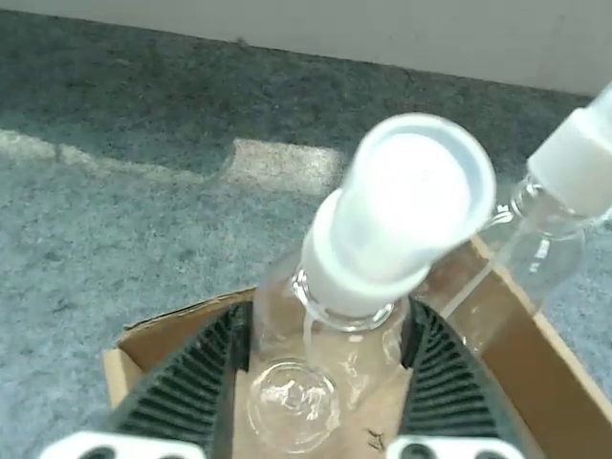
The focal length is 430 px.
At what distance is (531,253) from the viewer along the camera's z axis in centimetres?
12.3

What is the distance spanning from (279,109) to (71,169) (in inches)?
4.92

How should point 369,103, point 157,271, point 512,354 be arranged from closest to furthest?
point 512,354
point 157,271
point 369,103

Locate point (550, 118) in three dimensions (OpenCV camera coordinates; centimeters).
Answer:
(16.9, -8.1, 31.4)

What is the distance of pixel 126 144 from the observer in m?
0.24

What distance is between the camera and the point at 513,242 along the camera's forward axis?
123 mm

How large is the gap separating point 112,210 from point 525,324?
0.20 metres

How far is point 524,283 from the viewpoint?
13.1 cm

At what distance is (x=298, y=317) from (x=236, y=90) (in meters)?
0.22

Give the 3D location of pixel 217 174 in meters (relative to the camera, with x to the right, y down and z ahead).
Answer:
(-0.055, -0.031, 0.240)

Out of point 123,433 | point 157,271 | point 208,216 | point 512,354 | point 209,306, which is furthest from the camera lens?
point 208,216

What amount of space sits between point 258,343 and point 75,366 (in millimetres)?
105

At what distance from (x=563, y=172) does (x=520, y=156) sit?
19.9 cm

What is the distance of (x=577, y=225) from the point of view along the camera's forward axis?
0.367 ft

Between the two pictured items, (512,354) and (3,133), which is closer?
(512,354)

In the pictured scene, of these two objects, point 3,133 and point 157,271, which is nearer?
point 157,271

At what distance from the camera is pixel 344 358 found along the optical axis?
0.11 metres

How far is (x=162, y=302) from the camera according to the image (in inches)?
7.59

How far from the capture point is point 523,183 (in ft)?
0.39

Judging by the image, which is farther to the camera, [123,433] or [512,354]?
[512,354]

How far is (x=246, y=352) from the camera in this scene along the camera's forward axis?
0.11 meters

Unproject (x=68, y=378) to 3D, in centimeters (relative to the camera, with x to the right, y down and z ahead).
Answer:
(-9.8, 5.8, 17.0)
